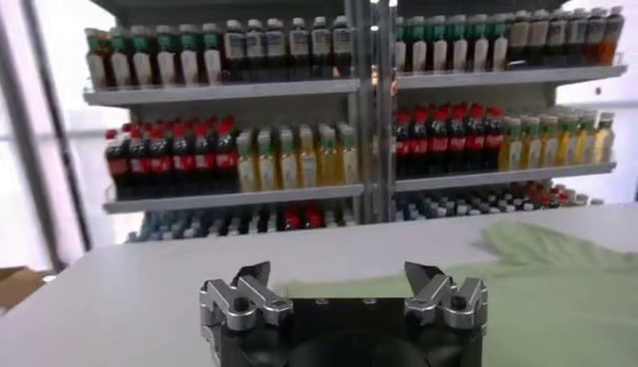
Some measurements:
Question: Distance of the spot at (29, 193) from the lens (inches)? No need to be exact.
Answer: 69 inches

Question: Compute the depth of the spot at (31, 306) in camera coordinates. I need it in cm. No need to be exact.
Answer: 43 centimeters

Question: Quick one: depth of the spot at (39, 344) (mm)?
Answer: 365 millimeters

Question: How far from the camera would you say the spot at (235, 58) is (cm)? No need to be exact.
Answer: 108 centimeters

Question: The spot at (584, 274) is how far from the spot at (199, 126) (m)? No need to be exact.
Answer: 1.10 meters

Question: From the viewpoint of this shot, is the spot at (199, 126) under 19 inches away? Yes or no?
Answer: no

